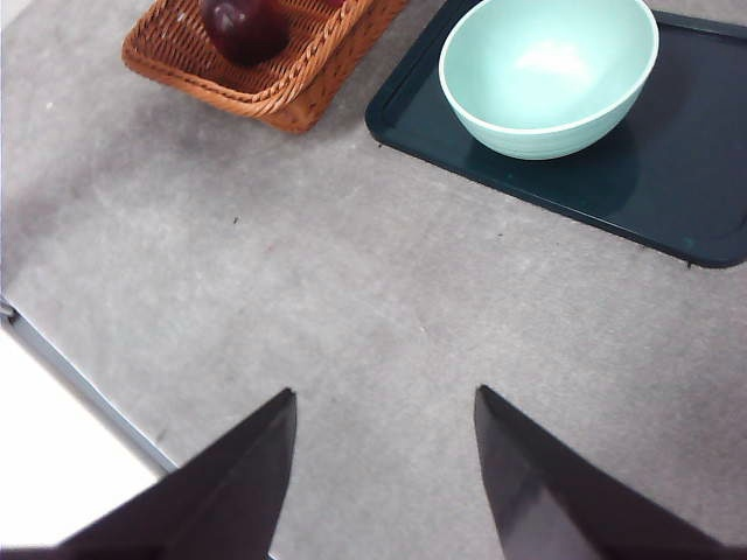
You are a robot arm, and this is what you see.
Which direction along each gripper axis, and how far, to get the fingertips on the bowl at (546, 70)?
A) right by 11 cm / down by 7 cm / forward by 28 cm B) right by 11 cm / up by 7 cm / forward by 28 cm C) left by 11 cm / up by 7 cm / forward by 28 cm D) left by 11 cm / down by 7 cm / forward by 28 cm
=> B
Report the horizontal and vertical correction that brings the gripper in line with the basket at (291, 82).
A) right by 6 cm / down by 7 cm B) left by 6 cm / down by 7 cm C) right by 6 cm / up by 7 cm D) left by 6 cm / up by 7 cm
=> D
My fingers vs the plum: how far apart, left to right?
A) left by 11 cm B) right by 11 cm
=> A
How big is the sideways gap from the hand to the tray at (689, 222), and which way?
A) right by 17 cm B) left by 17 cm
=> A
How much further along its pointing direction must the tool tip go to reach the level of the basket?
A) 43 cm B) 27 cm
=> B
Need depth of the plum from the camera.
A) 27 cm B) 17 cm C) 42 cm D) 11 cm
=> C
